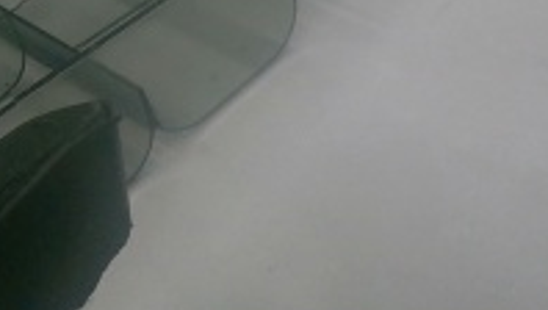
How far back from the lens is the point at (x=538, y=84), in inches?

Estimated at 6.8 in.

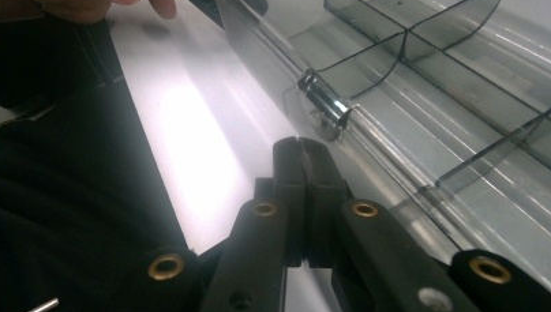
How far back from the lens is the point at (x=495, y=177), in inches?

Estimated at 4.3 in.

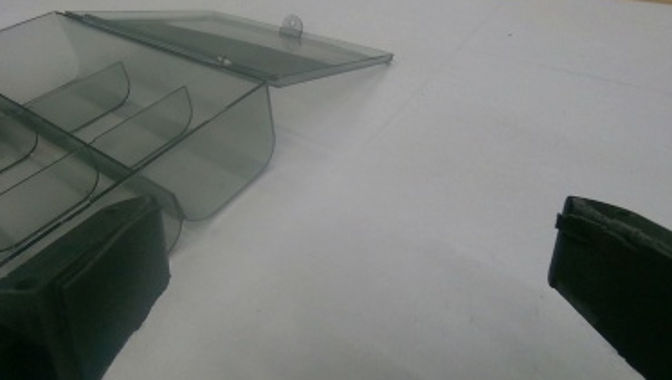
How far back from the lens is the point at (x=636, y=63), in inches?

Estimated at 10.5 in.

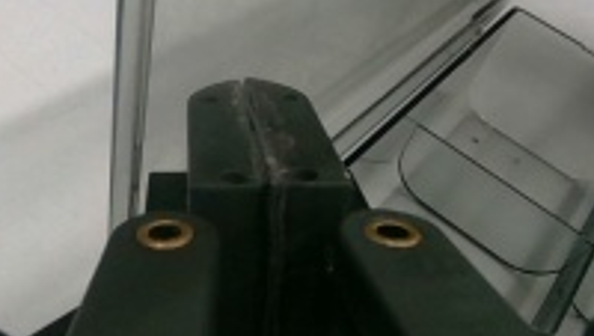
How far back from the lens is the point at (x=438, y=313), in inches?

Estimated at 2.6 in.

